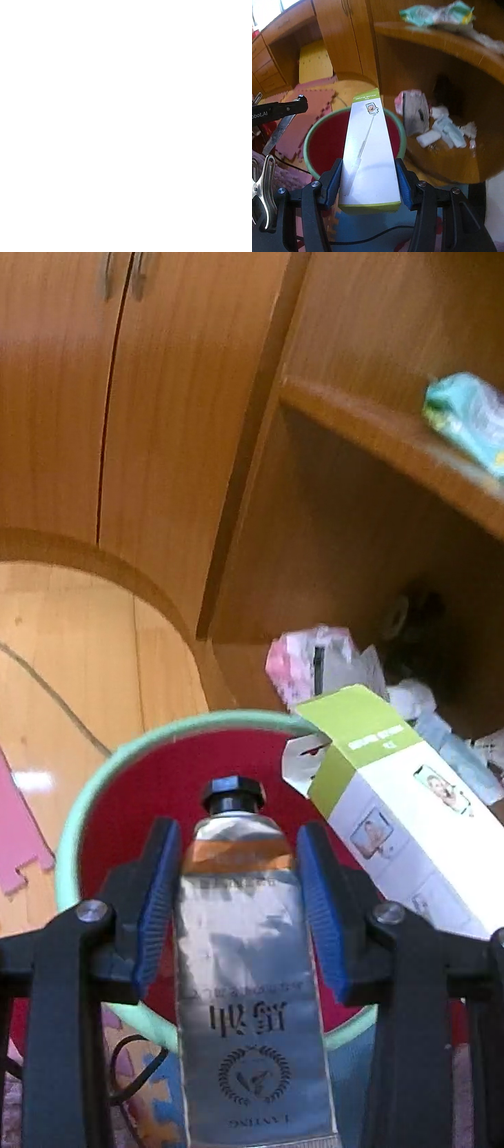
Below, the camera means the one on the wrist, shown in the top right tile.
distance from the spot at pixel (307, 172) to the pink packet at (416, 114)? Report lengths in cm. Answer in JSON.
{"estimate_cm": 54.8}
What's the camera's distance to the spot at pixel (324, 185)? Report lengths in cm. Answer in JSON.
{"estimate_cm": 7.3}
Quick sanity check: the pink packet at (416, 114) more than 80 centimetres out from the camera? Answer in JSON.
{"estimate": false}
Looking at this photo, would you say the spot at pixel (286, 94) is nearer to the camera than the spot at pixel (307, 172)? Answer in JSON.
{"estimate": false}
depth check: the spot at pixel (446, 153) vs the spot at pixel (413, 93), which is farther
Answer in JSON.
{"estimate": "spot at pixel (413, 93)"}
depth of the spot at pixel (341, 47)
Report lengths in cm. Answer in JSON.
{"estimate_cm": 62.5}
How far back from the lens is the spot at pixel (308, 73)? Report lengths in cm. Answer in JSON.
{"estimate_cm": 99.3}
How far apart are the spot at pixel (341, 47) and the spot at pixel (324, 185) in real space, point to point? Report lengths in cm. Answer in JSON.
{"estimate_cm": 81.1}
